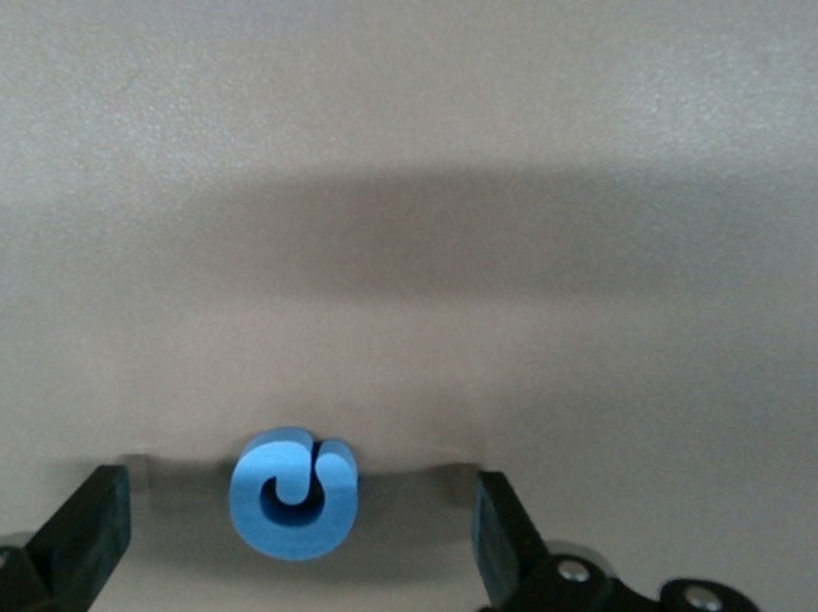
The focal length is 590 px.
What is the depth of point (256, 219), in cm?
13.9
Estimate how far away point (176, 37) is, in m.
0.13
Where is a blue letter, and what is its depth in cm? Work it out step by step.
Position in the image: (292, 493)
Endpoints: (294, 428), (294, 559)
Apparent span = 559 - 428 = 131 px
True span ≈ 3.3 cm
Distance from the camera = focal length * true span / apparent span = 590 * 3.3 / 131 = 14.9 cm
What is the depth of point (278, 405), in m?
0.15
